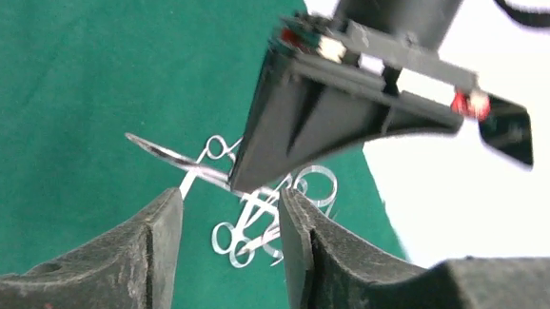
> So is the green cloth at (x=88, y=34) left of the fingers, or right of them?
left
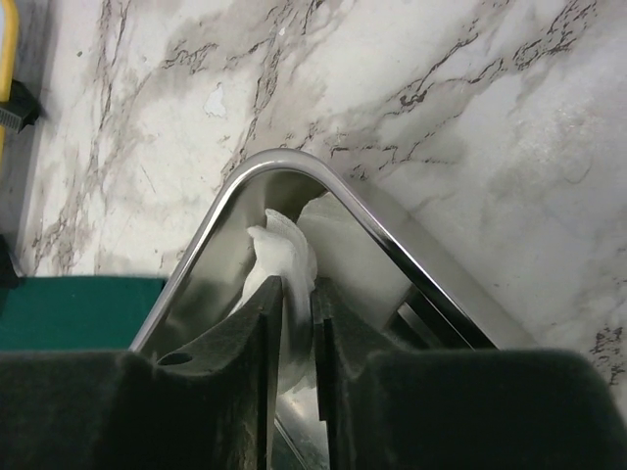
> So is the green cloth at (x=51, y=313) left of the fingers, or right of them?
left
